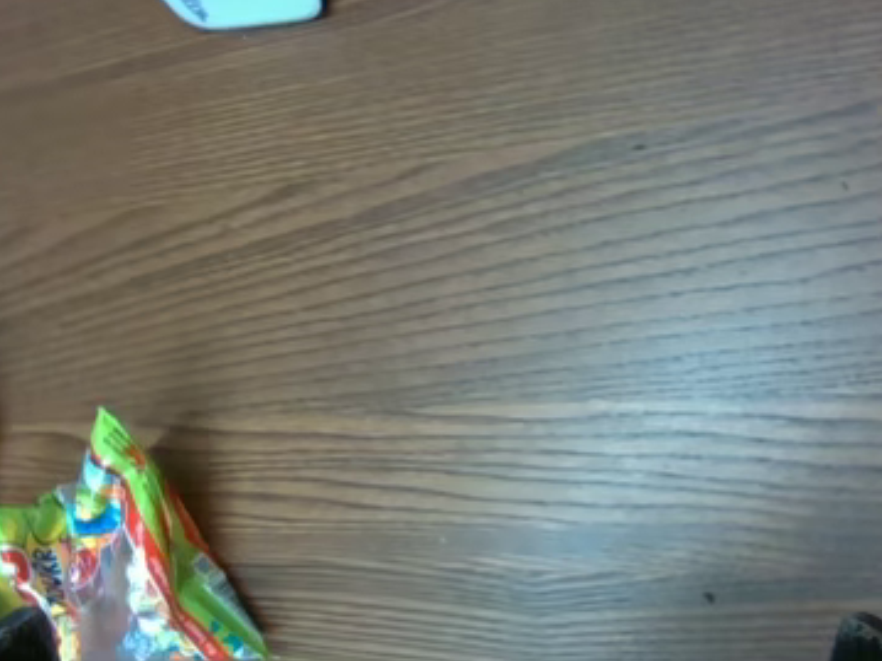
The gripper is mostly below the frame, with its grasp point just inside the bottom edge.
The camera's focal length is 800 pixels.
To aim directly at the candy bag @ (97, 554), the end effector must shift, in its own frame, down.
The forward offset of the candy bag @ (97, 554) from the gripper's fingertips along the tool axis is 9 in.
